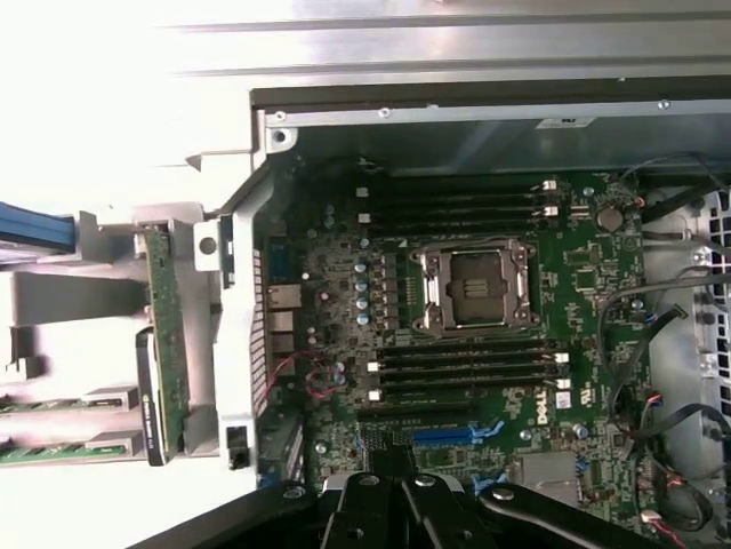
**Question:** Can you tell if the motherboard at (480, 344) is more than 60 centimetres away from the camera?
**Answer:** Nope

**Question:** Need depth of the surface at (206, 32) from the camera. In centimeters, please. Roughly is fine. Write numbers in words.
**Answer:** Thirty-eight centimetres

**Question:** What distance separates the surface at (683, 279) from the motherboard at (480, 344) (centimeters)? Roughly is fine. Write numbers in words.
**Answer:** Sixteen centimetres

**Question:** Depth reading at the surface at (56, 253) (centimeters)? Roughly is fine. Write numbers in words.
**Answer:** Thirty-three centimetres

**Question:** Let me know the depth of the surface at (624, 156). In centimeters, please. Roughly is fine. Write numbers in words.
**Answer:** Thirty-three centimetres

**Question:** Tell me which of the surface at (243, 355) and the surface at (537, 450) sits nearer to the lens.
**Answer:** The surface at (243, 355)

